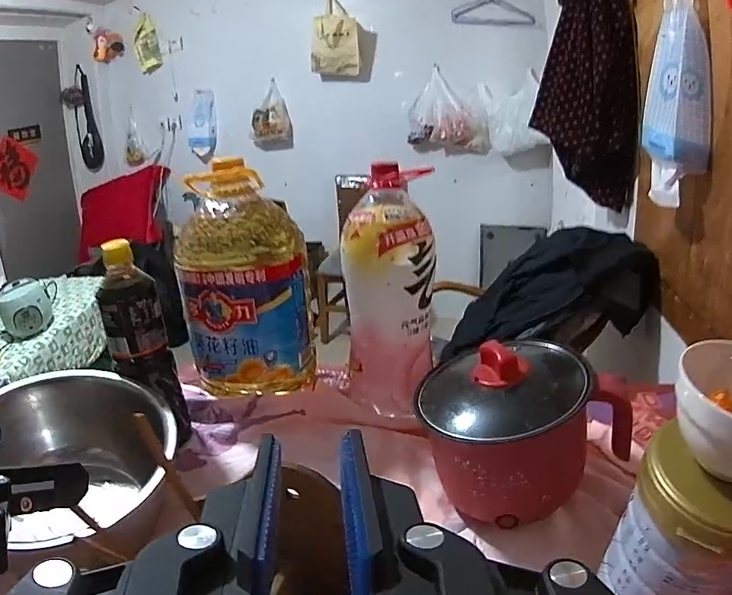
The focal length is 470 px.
What distance is point [640, 187] from the camera at? Tell me briefly.
=> Around 3.3 feet.
Work out whether point [53, 359] or point [81, 4] is the more distant one. Tell me briefly.
=> That's point [81, 4].
Camera-to-point [70, 348] range? Tell me briefly.
=> It's roughly 5.0 feet from the lens.
Is point [481, 284] out past 19 feet from the camera? True or false?
=> false
Could you estimate how far point [478, 90] is from the camera? Tell me briefly.
=> Roughly 7.2 feet.
